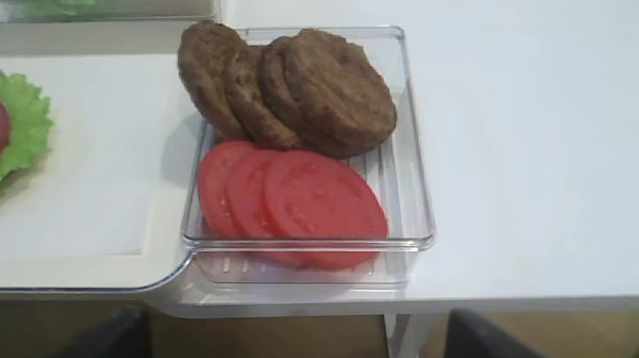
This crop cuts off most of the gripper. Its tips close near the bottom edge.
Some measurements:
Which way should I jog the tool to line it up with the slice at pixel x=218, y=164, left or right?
Left
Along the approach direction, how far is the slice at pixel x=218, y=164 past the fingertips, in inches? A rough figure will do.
7 in
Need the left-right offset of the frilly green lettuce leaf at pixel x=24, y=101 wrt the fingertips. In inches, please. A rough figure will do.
Left: 8 in
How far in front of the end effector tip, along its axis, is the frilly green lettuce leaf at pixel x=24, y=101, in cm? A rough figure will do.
27 cm
